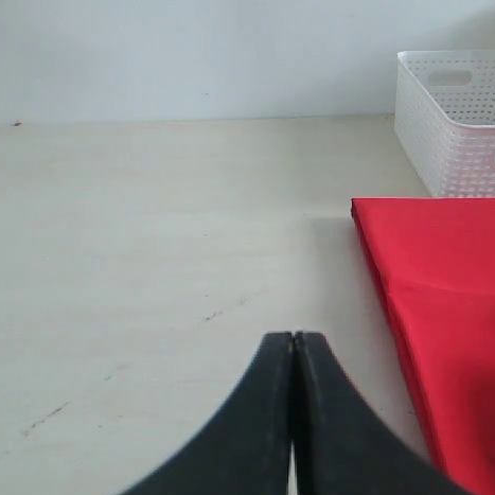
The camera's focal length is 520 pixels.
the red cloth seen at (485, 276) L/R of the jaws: right
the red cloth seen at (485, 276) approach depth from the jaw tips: 26 centimeters
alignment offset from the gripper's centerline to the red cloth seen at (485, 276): 15 centimeters to the right and 10 centimeters down
